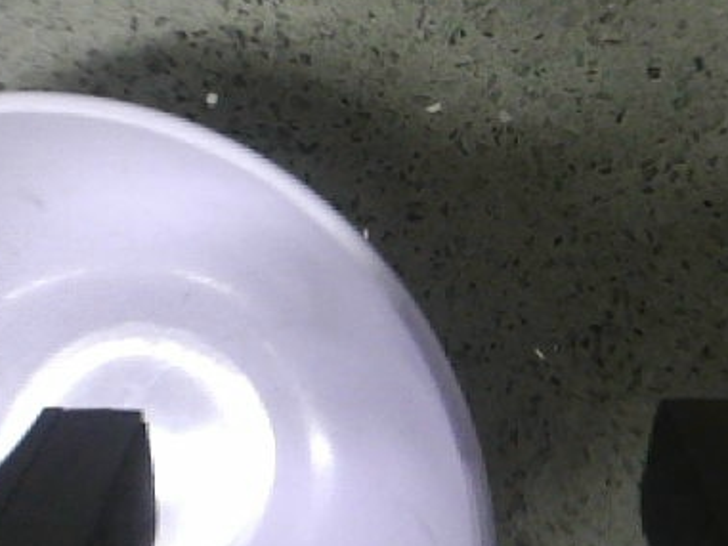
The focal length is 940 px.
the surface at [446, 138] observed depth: 19 centimeters.
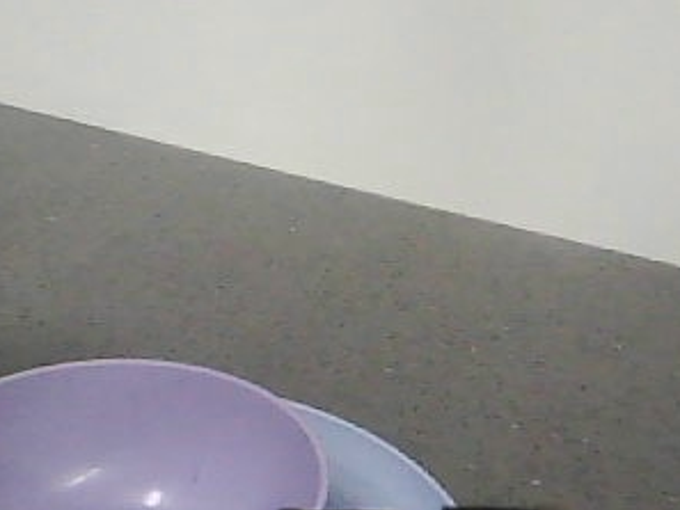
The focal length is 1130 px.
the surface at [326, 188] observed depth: 75 centimeters.
